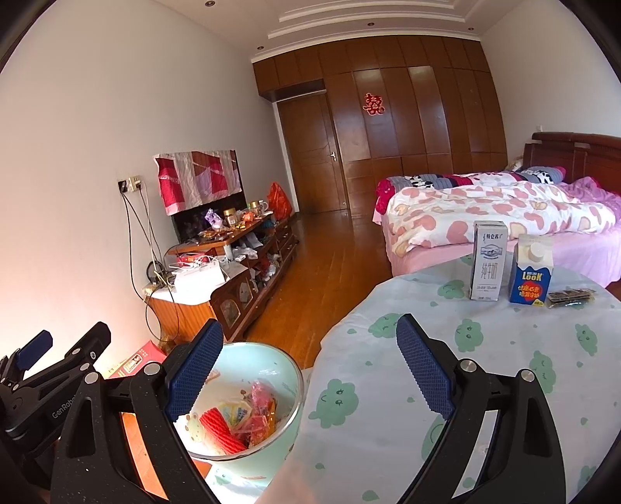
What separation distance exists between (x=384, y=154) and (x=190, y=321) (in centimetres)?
310.0

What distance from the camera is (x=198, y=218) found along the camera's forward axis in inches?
58.46

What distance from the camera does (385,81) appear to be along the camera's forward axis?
8.491 feet

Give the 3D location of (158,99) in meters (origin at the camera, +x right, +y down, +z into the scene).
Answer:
(-1.078, -1.122, 1.215)

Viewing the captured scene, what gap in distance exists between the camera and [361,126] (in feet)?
9.653

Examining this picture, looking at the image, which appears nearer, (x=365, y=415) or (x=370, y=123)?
(x=365, y=415)

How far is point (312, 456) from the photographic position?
0.166 meters

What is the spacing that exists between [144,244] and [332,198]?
3.241m

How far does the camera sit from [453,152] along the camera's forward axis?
2.746 m

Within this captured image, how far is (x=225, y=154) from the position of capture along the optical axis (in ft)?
5.771

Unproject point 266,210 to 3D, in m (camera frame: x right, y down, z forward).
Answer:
(-0.328, -0.348, 1.868)

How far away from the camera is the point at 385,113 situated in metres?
2.782

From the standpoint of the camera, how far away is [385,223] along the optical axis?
1725 millimetres

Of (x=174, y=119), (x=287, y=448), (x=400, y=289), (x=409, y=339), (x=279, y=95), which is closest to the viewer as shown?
(x=409, y=339)

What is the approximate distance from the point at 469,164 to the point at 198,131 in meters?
3.467

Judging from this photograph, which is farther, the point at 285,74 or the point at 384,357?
the point at 285,74

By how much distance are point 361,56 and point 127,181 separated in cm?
334.3

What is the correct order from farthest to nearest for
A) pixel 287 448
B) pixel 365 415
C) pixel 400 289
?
1. pixel 400 289
2. pixel 287 448
3. pixel 365 415

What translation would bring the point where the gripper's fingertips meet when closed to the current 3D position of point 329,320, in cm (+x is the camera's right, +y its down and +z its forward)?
(12.8, 34.8, 122.1)

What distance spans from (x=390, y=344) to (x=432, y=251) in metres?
0.680

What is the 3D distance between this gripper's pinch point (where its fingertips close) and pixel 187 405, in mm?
79

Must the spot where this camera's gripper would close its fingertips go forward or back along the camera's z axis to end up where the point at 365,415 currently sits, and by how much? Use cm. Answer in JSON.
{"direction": "forward", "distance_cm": 7.3}

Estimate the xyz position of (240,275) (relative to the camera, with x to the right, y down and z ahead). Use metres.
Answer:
(-0.387, 0.122, 1.358)

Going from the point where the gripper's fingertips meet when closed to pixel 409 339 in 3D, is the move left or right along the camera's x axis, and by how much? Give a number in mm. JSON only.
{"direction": "right", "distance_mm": 45}

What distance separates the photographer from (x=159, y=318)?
118.0cm

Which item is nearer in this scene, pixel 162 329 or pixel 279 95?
pixel 162 329

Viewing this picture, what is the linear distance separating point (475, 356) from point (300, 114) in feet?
13.591
